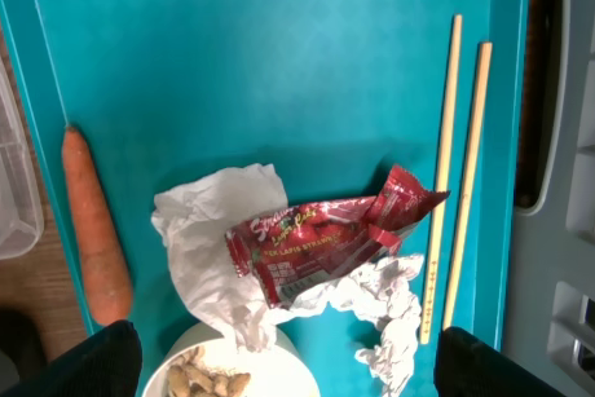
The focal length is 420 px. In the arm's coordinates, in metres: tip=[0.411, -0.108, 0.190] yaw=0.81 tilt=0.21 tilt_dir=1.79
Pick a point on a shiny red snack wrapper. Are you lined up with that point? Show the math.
Shiny red snack wrapper: at (302, 246)
Going straight down, the gripper lands at: (256, 168)
Offset right in the image ≈ 0.026 m
Offset up in the image ≈ -0.043 m
Image right, in the arm's axes = (cos(yaw), sin(yaw)) = (cos(0.81), sin(0.81)) = (0.689, 0.724)
Image up, in the arm's axes = (-sin(yaw), cos(yaw)) = (-0.724, 0.689)
Move = offset right · image right + offset up · image up = 0.026 · (0.689, 0.724) + (-0.043) · (-0.724, 0.689) = (0.049, -0.011) m
Target = tip + move = (0.411, -0.108) + (0.049, -0.011) = (0.460, -0.119) m
Length of the move = √(0.049² + (-0.011)²) = 0.050 m
Lined up (within 0.02 m)? 0.050 ≥ 0.02, so no
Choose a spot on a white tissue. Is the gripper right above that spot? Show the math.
White tissue: at (241, 193)
Going straight down, the gripper lands at: (256, 168)
Offset right in the image ≈ -0.010 m
Offset up in the image ≈ -0.015 m
Image right, in the arm's axes = (cos(yaw), sin(yaw)) = (cos(0.81), sin(0.81)) = (0.689, 0.724)
Image up, in the arm's axes = (-sin(yaw), cos(yaw)) = (-0.724, 0.689)
Move = offset right · image right + offset up · image up = -0.010 · (0.689, 0.724) + (-0.015) · (-0.724, 0.689) = (0.004, -0.018) m
Target = tip + move = (0.411, -0.108) + (0.004, -0.018) = (0.415, -0.126) m
Length of the move = √(0.004² + (-0.018)²) = 0.018 m
Lined up (within 0.02 m)? 0.018 < 0.02, so yes
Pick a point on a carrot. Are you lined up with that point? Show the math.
Carrot: at (109, 291)
Going straight down, the gripper lands at: (256, 168)
Offset right in the image ≈ -0.094 m
Offset up in the image ≈ -0.074 m
Image right, in the arm's axes = (cos(yaw), sin(yaw)) = (cos(0.81), sin(0.81)) = (0.689, 0.724)
Image up, in the arm's axes = (-sin(yaw), cos(yaw)) = (-0.724, 0.689)
Move = offset right · image right + offset up · image up = -0.094 · (0.689, 0.724) + (-0.074) · (-0.724, 0.689) = (-0.011, -0.119) m
Target = tip + move = (0.411, -0.108) + (-0.011, -0.119) = (0.400, -0.227) m
Length of the move = √((-0.011)² + (-0.119)²) = 0.120 m
Lined up (within 0.02 m)? 0.120 ≥ 0.02, so no
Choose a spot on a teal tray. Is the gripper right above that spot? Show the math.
Teal tray: at (217, 65)
Going straight down, the gripper lands at: (256, 168)
Offset right in the image ≈ -0.023 m
Offset up in the image ≈ 0.063 m
Image right, in the arm's axes = (cos(yaw), sin(yaw)) = (cos(0.81), sin(0.81)) = (0.689, 0.724)
Image up, in the arm's axes = (-sin(yaw), cos(yaw)) = (-0.724, 0.689)
Move = offset right · image right + offset up · image up = -0.023 · (0.689, 0.724) + 0.063 · (-0.724, 0.689) = (-0.061, 0.027) m
Target = tip + move = (0.411, -0.108) + (-0.061, 0.027) = (0.350, -0.081) m
Length of the move = √((-0.061)² + 0.027²) = 0.067 m
Lined up (within 0.02 m)? 0.067 ≥ 0.02, so no
